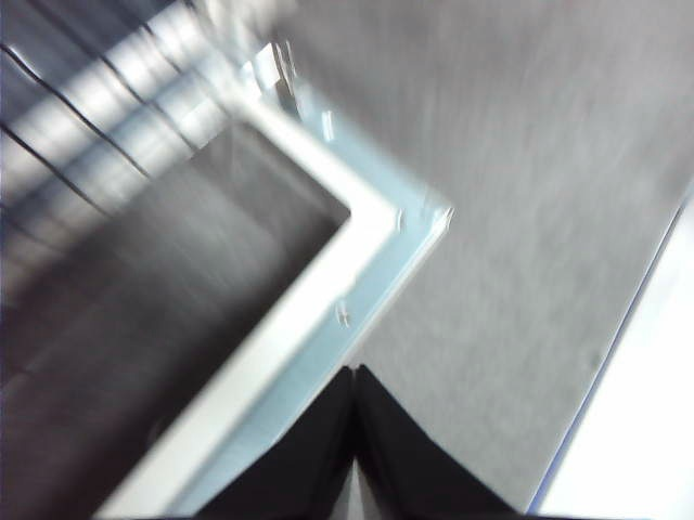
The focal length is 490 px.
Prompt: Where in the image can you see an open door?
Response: 326,272

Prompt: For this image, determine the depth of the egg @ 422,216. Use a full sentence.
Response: I can't see the egg here.

